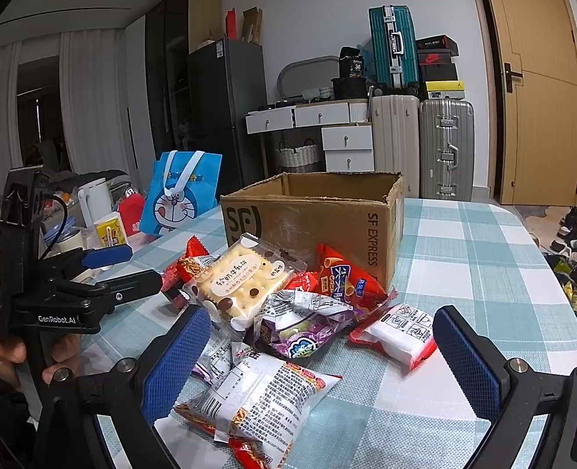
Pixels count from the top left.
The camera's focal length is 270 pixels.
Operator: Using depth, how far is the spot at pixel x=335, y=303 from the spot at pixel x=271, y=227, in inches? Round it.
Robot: 6in
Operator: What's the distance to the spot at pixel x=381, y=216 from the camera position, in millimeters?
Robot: 245mm
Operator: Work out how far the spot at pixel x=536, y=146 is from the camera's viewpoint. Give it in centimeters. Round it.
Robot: 141cm
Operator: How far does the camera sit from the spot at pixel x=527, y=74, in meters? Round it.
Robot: 1.20m
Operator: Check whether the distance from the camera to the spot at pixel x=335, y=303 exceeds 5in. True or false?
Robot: True
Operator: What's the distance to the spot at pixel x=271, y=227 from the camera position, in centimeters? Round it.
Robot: 32cm
